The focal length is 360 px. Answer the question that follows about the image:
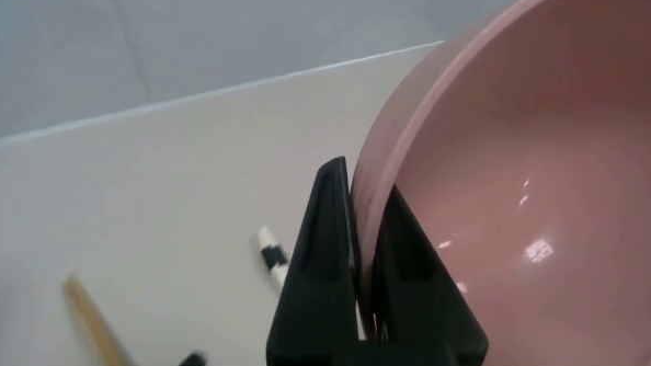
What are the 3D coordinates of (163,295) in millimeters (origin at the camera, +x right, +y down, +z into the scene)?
(-163, 113, 357)

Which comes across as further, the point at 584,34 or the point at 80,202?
the point at 80,202

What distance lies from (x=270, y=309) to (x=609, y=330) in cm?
28.3

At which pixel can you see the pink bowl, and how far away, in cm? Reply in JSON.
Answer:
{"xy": [525, 152], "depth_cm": 14.4}

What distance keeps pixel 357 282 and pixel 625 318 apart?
0.407 feet

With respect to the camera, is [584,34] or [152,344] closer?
[584,34]

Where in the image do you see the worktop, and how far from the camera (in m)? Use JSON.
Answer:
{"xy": [174, 175], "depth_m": 0.481}

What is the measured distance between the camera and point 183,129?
55.4 centimetres

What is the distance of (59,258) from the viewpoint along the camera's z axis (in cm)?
37.7

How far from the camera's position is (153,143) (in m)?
0.527

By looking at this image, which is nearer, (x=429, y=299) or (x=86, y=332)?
(x=429, y=299)

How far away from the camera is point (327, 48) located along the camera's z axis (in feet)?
2.273

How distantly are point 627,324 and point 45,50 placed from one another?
2.098ft

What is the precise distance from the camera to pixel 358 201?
9.1 centimetres

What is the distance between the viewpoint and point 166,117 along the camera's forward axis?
574 millimetres

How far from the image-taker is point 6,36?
1.467 feet

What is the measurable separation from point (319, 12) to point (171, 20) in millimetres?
249

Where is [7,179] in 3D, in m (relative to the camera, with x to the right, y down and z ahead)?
(-0.407, -0.005, 0.453)

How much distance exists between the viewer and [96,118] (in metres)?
0.559
